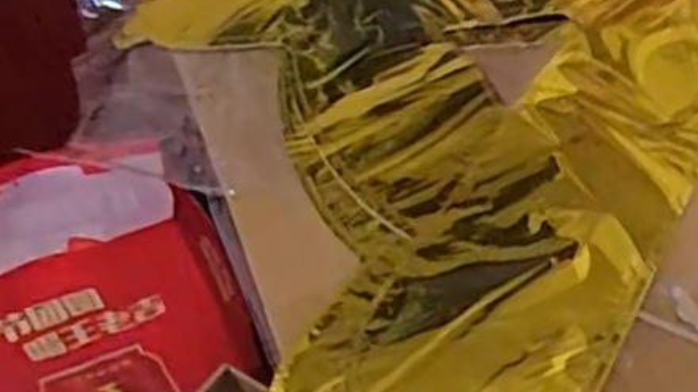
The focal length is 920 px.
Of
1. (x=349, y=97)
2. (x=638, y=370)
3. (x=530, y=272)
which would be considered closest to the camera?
(x=638, y=370)

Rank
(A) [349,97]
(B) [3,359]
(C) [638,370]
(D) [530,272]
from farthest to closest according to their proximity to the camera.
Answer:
(B) [3,359], (A) [349,97], (D) [530,272], (C) [638,370]

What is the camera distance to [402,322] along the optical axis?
0.414 meters

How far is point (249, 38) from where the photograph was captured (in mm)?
552

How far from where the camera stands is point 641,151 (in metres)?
0.444

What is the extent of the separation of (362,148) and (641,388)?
0.189 m

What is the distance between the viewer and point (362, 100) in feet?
1.631

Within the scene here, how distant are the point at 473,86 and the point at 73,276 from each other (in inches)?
23.97

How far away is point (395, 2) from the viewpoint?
543 millimetres

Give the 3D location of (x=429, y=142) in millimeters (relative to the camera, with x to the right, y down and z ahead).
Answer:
(41, -28, 473)

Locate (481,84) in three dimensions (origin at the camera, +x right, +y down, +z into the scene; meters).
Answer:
(0.070, -0.059, 0.488)

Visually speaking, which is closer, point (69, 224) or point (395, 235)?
point (395, 235)

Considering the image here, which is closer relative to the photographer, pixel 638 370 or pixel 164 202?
pixel 638 370

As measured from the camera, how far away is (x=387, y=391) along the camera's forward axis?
391 mm

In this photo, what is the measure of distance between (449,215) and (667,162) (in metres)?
0.112

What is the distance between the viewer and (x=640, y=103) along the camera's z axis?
0.467 metres

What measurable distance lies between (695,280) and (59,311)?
0.749 m

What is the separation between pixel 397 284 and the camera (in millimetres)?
427

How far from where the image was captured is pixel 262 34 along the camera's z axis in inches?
21.59

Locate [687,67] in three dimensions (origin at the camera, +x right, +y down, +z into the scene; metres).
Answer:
(0.182, -0.070, 0.476)

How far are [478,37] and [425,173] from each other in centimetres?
10.0

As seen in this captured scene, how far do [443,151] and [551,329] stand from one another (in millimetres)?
116

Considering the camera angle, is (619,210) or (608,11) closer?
(619,210)
